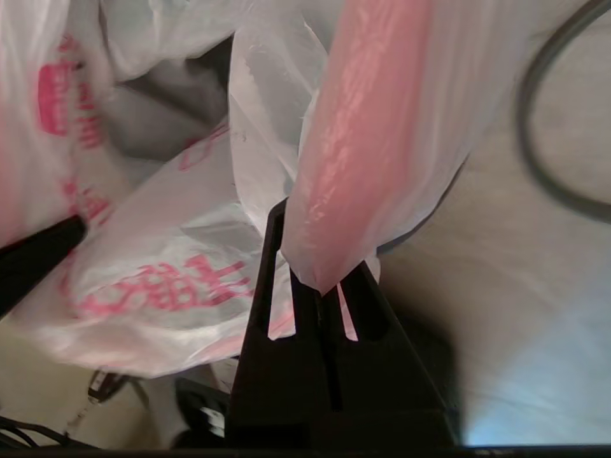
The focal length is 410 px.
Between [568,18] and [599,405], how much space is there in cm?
57.7

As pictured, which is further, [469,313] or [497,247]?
[469,313]

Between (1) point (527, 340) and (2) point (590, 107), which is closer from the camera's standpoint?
(2) point (590, 107)

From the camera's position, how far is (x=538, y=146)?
1.506ft

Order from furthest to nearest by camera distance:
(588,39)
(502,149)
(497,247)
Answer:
(497,247), (502,149), (588,39)

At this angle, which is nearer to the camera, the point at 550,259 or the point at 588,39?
the point at 588,39

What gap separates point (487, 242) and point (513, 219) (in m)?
0.048

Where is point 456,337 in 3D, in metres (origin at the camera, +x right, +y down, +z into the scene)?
(0.242, 0.175, 0.678)

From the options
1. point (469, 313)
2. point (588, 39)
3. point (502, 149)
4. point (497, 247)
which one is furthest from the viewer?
point (469, 313)

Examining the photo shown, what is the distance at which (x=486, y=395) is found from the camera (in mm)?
737

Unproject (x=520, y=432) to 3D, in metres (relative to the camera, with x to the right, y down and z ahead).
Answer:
(0.387, 0.369, 0.765)

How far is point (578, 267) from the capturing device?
1.743 feet

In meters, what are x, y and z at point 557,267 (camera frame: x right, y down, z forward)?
(0.317, 0.049, 0.542)

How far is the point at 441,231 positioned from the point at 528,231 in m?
0.101

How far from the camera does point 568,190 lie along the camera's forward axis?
47.8cm

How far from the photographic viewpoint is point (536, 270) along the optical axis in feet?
1.818

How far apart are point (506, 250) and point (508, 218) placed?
0.052 m

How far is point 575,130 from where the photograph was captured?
0.437 m

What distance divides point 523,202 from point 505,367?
31.4cm

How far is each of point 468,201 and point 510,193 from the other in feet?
0.154

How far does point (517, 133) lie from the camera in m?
0.458

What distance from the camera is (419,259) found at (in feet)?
2.006

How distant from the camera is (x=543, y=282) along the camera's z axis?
1.841 ft
